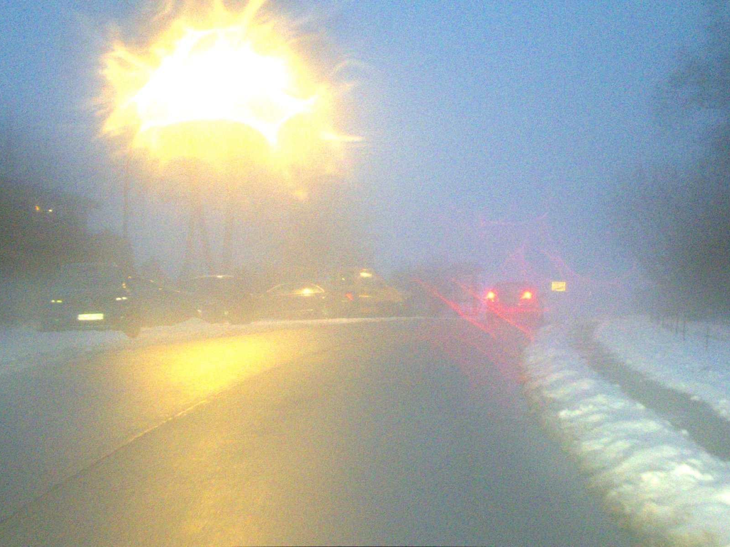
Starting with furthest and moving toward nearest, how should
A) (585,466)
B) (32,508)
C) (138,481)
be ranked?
1. (585,466)
2. (138,481)
3. (32,508)

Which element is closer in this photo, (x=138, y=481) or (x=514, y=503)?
(x=514, y=503)

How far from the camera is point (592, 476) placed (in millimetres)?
11003

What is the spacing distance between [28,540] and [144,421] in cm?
621

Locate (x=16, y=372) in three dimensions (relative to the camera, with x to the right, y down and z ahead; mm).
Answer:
(-4506, 1276, 20198)

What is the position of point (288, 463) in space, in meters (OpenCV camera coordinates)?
(-0.57, 1.40, 11.62)

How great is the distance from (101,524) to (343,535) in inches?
54.8

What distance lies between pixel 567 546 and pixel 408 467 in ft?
10.2

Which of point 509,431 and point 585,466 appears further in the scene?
point 509,431

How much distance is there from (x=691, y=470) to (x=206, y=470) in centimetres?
340

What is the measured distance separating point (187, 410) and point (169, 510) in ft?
19.6

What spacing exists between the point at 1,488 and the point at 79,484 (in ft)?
1.69

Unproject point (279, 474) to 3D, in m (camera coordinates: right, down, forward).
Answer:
(-0.59, 1.39, 10.85)

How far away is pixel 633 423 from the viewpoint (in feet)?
43.0

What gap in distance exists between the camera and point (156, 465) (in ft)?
36.7

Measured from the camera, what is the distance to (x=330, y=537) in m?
8.43

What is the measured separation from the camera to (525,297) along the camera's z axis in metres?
53.9

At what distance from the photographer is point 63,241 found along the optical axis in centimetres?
4262

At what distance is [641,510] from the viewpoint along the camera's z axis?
9072mm

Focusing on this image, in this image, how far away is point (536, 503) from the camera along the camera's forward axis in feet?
31.9

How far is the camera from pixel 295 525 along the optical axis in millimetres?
8906

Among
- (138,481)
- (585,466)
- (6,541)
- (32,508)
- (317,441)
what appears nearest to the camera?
(6,541)
